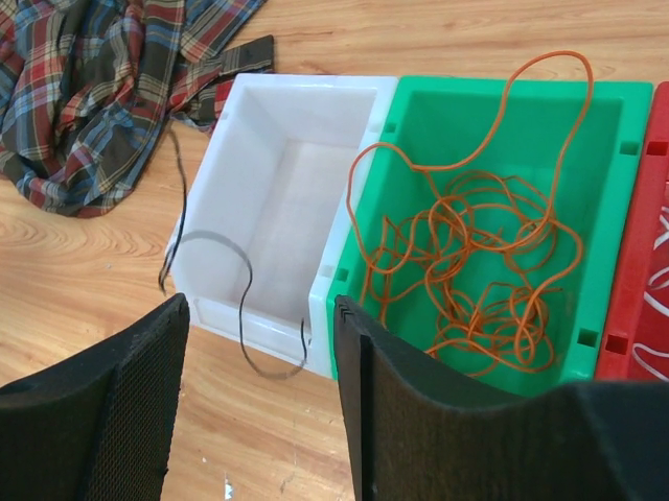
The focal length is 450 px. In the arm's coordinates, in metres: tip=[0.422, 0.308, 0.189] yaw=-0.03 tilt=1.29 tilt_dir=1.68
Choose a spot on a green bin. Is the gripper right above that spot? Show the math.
Green bin: at (510, 136)
Going straight down, the gripper lands at: (384, 368)
Gap right in the picture ≈ 0.095 m
Gap up in the picture ≈ 0.123 m
Picture right, in the arm's axes = (cos(yaw), sin(yaw)) = (cos(-0.03), sin(-0.03)) = (1.000, -0.030)
Picture up, in the arm's axes = (-sin(yaw), cos(yaw)) = (0.030, 1.000)
Move = gap right · picture right + gap up · picture up = 0.095 · (1.000, -0.030) + 0.123 · (0.030, 1.000) = (0.099, 0.120) m
Target = tip + move = (0.422, 0.308) + (0.099, 0.120) = (0.521, 0.428) m
Distance to move = √(0.099² + 0.120²) = 0.156 m
Lined up (within 0.02 m)? 0.156 ≥ 0.02, so no
